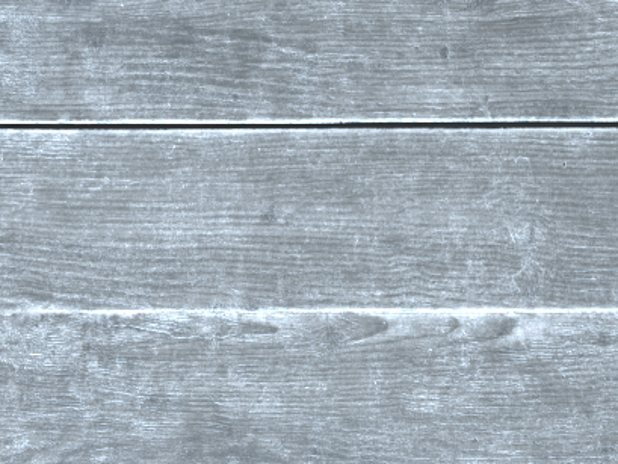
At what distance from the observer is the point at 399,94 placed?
4.04 ft

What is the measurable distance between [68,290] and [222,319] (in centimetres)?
14

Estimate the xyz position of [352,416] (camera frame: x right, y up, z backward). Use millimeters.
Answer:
(41, -166, -1232)

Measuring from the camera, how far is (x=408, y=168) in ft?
4.04

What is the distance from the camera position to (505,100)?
122 cm

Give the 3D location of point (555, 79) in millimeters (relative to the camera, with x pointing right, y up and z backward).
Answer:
(228, 141, -1215)

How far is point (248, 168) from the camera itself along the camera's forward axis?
1250 mm

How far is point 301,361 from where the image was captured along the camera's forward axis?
1239 millimetres

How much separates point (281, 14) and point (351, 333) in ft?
0.99

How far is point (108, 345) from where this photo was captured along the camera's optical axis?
126 cm

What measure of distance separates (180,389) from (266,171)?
0.21 metres

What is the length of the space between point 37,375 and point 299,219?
28 cm

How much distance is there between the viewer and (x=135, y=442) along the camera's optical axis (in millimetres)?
1257

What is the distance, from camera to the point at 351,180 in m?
1.24

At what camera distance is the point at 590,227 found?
3.96ft

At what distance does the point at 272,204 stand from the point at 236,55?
0.14 meters

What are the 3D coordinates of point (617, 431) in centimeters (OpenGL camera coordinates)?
(28, -18, -120)

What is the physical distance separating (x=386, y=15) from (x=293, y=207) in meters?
0.20
